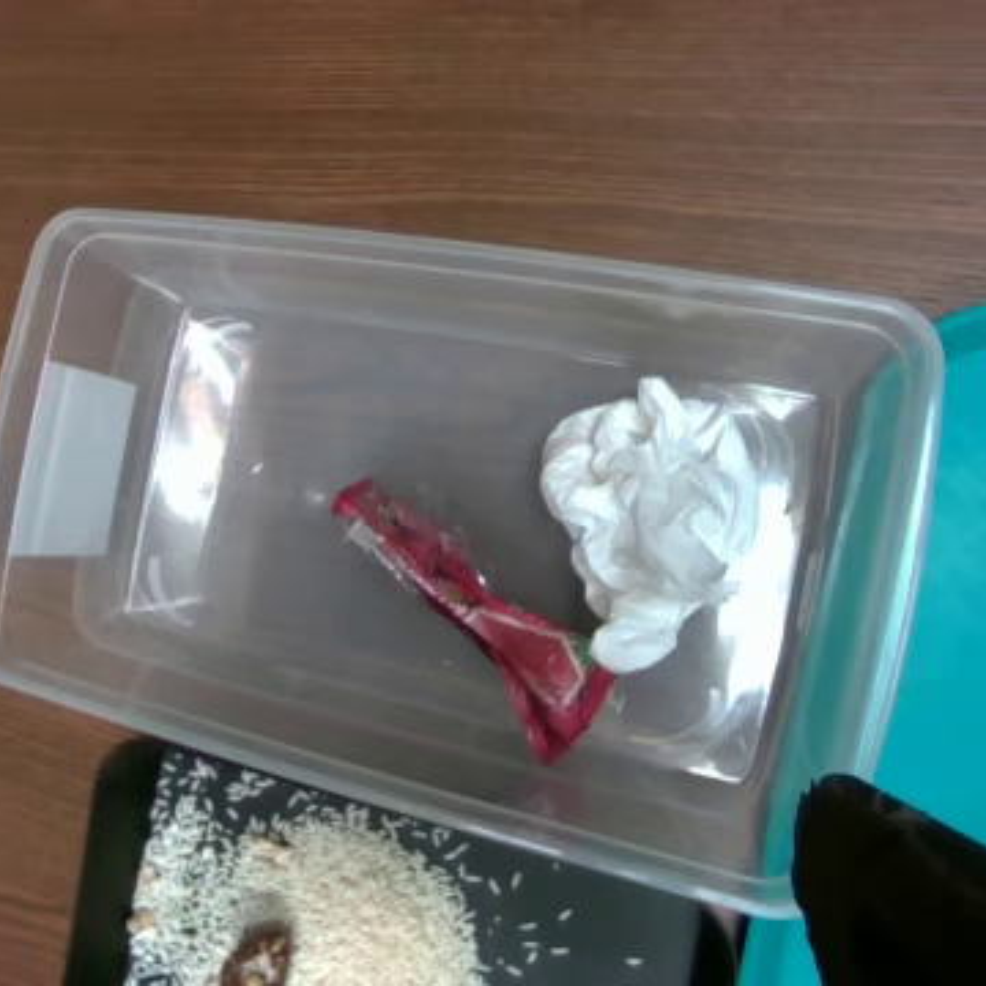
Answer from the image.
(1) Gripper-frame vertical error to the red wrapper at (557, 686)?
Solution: 6.0 in down.
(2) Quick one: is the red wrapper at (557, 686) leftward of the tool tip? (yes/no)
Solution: No.
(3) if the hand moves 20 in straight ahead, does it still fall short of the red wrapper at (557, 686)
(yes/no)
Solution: No.
